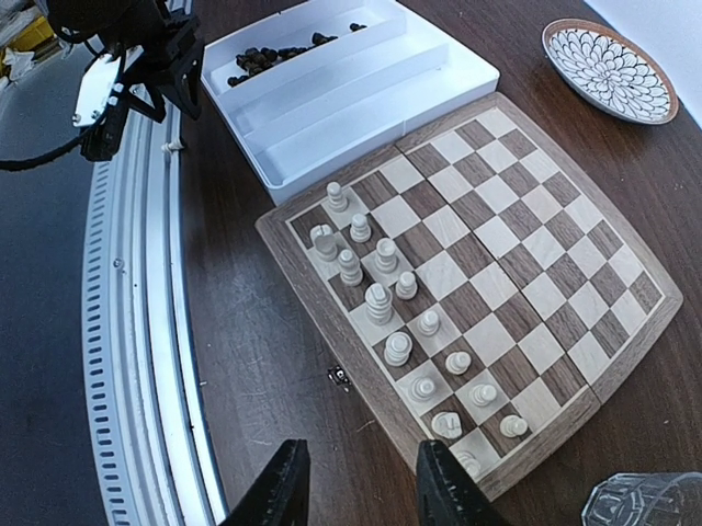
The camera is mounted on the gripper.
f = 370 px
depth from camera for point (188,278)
12.5 in
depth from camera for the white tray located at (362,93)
14.8 in
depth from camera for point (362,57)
16.3 in
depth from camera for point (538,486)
9.2 in
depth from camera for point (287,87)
15.7 in
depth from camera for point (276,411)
10.6 in
